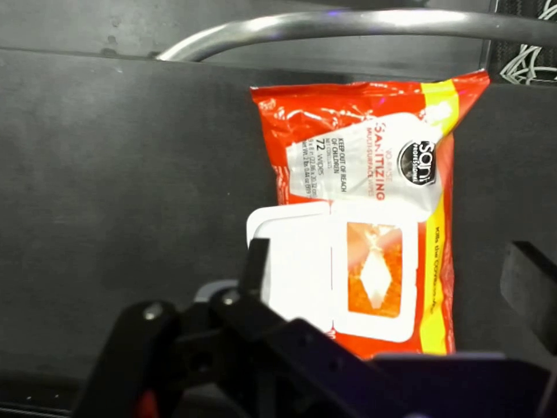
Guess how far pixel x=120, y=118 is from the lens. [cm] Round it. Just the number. 35
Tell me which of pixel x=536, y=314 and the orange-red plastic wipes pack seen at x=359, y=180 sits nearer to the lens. pixel x=536, y=314
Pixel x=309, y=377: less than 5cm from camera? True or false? False.
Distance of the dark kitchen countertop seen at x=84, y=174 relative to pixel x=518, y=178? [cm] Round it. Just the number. 36
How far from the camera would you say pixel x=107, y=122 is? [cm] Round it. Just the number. 35
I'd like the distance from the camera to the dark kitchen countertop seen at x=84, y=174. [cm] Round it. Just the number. 36
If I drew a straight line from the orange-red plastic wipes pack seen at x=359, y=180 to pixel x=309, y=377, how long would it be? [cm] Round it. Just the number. 24
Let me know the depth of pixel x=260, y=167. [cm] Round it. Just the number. 35
